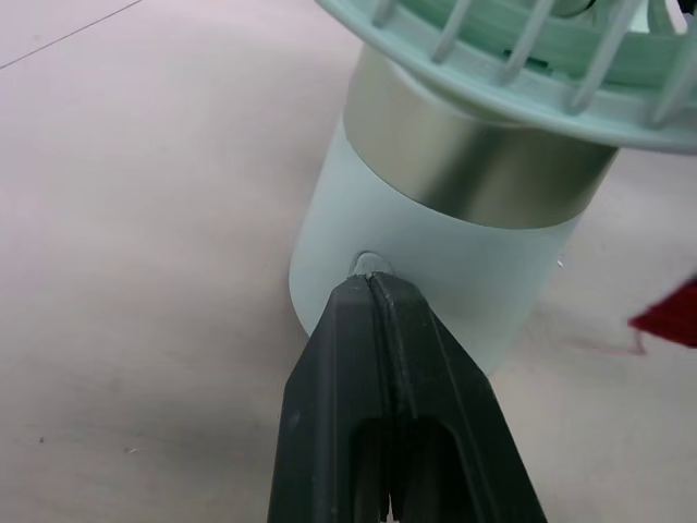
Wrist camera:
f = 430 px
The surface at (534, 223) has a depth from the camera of 3.7 inches.
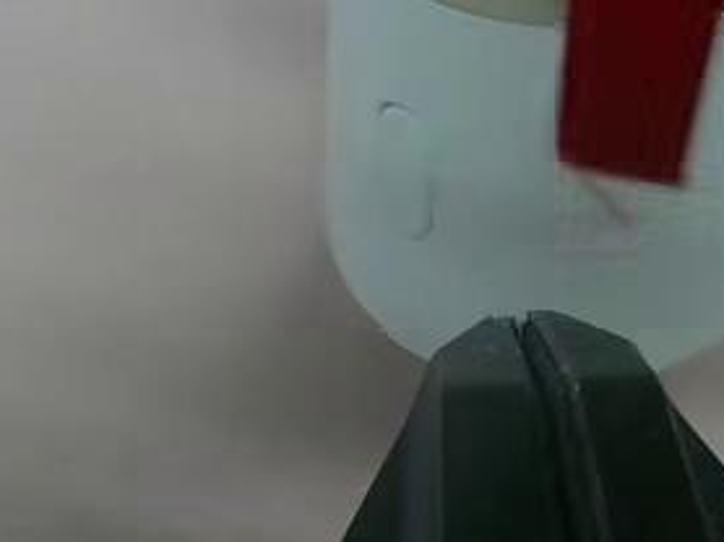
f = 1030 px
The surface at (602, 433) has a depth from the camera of 2.7 inches.
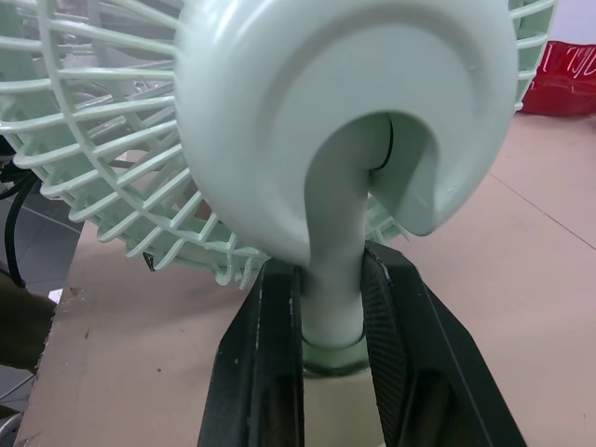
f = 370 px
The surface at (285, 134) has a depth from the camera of 2.2 inches.
